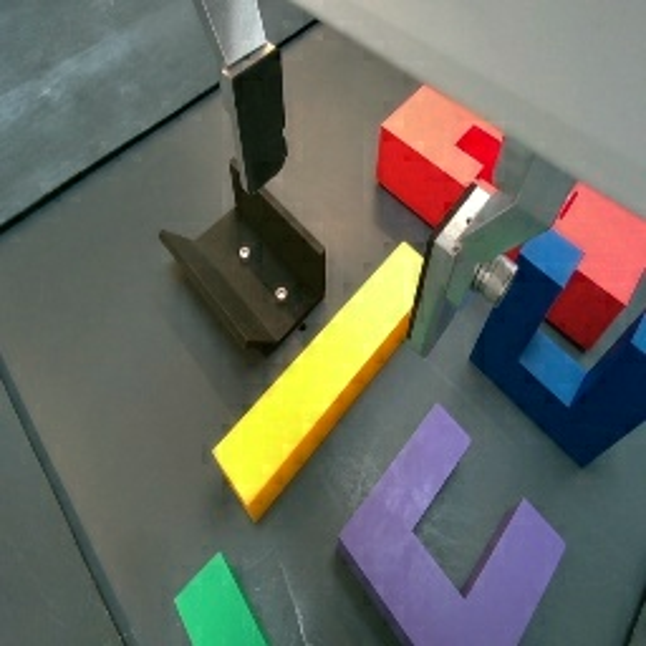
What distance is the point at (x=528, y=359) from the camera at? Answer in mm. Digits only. 289
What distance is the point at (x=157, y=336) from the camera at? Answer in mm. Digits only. 338
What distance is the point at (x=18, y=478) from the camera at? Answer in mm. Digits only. 268
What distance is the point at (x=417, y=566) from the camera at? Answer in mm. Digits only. 234
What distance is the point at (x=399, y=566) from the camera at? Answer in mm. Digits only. 234
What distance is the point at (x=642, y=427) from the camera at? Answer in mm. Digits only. 302
